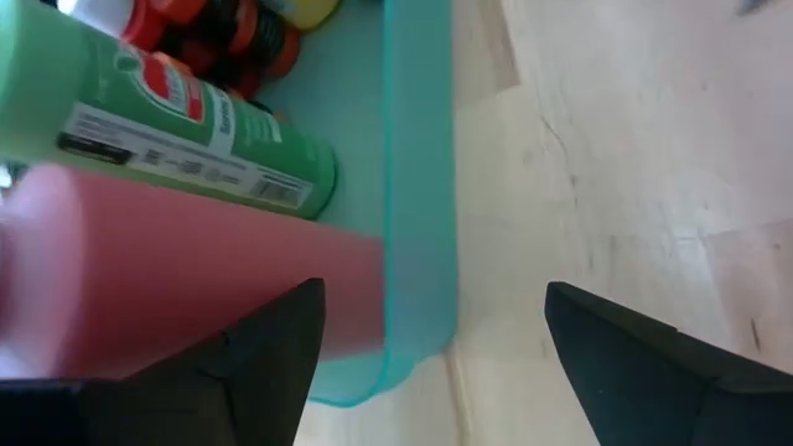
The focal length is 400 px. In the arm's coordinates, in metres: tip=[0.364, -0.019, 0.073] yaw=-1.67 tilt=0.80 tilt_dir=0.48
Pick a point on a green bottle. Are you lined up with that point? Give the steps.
Green bottle: at (105, 112)
Going straight down, the gripper lands at: (505, 313)
Gap right in the image ≈ -0.097 m
Gap up in the image ≈ 0.062 m
Image right, in the arm's axes = (cos(yaw), sin(yaw)) = (cos(-1.67), sin(-1.67)) = (-0.099, -0.995)
Image up, in the arm's axes = (-sin(yaw), cos(yaw)) = (0.995, -0.099)
Move = gap right × image right + gap up × image up = -0.097 × (-0.099, -0.995) + 0.062 × (0.995, -0.099) = (0.071, 0.090) m
Target = tip + move = (0.364, -0.019) + (0.071, 0.090) = (0.435, 0.071) m
Length of the move = √(0.071² + 0.090²) = 0.115 m
Lined up (within 0.02 m)? 0.115 ≥ 0.02, so no
